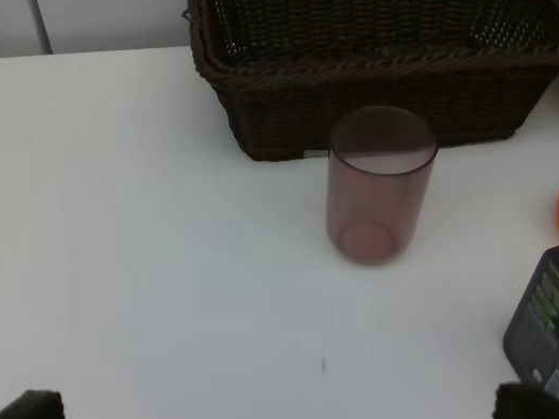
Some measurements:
Is the cup located at (380, 186) under 9 centimetres across? Return JSON.
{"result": true}
What should the robot do to move the pump bottle located at (558, 338) to where the cup located at (380, 186) is? Give the distances along the camera's left/right, up/down and forward/back. (in cm) No need to be exact. Count right and up and forward as positive. Return JSON.
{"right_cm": -9, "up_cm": 9, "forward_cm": 4}
Down or up in the picture: which way must the dark basket located at (382, 64) go to end up at the cup located at (380, 186)? Return JSON.
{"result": "down"}
Which way must the pump bottle located at (558, 338) move to reach the dark basket located at (382, 64), left or right? Return JSON.
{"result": "left"}
